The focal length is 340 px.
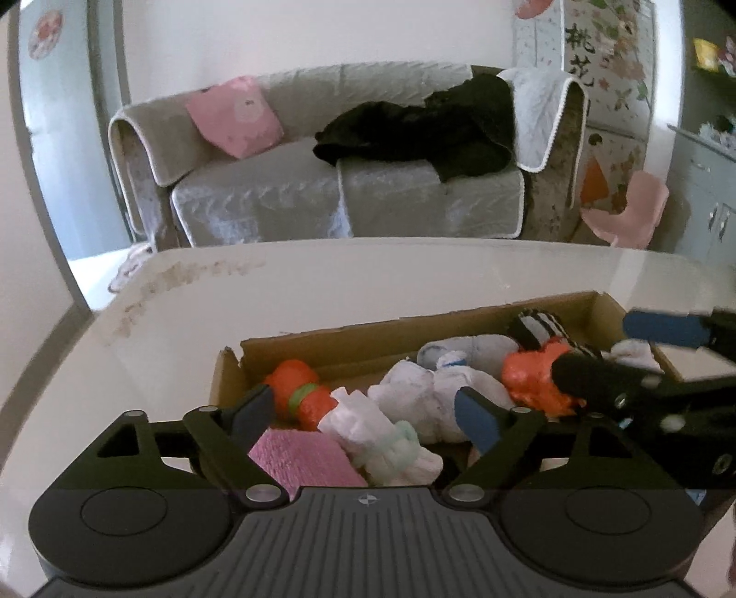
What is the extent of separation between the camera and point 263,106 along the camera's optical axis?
1.246 m

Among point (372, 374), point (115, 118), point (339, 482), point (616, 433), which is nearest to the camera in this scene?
point (616, 433)

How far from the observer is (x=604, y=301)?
0.260 m

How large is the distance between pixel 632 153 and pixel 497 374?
150.3 cm

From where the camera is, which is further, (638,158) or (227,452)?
(638,158)

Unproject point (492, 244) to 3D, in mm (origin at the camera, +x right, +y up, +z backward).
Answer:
(170, 95, -441)

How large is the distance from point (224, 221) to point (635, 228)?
1.528 meters

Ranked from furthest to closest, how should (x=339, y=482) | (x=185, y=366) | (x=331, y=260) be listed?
1. (x=331, y=260)
2. (x=185, y=366)
3. (x=339, y=482)

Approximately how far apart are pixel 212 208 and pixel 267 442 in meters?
1.084

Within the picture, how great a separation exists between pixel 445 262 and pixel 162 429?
1.212ft

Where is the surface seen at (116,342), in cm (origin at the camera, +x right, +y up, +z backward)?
(-28.9, -3.4, -31.7)

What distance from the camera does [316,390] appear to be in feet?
0.710

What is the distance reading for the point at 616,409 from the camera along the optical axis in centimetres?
9.5

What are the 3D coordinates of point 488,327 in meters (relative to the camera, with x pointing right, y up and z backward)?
(0.095, -0.011, -0.260)

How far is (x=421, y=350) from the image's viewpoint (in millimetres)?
239

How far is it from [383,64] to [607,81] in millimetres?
965

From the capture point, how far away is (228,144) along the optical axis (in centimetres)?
115.4

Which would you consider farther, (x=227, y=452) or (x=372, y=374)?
(x=372, y=374)

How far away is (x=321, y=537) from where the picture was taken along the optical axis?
0.046 metres

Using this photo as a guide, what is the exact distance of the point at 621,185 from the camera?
1120 millimetres

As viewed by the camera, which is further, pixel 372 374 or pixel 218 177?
pixel 218 177

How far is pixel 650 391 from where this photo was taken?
8.1 centimetres

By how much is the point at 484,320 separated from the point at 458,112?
0.994 metres
